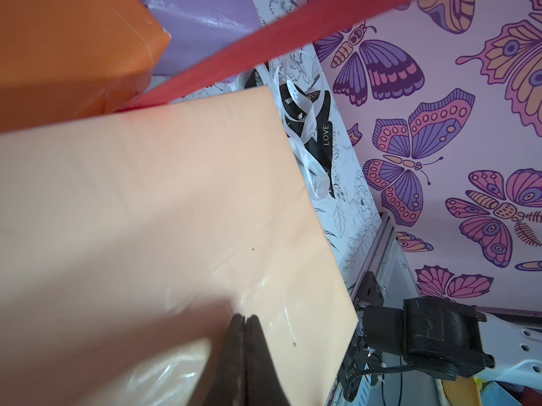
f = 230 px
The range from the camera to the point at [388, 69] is 506 millimeters.
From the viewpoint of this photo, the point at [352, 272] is 445 millimeters away.
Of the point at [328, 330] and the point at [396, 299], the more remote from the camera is the point at [396, 299].
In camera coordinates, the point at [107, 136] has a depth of 64 millimeters.
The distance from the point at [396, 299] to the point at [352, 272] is 199 millimeters.
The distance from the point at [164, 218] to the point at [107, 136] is 29 millimeters.
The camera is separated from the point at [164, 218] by 75 millimeters.
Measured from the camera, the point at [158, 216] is 74 millimeters away.
